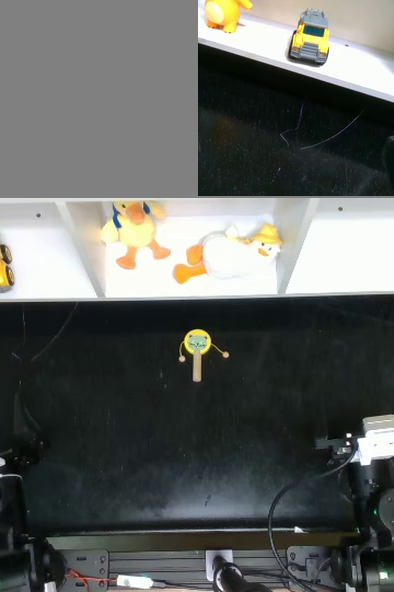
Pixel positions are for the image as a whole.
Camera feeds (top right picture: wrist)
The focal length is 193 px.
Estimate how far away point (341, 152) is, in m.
0.294
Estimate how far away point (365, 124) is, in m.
0.356
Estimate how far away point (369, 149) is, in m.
0.308
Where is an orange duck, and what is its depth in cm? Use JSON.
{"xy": [223, 5], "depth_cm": 34.4}
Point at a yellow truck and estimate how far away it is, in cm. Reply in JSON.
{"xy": [311, 36], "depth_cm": 29.2}
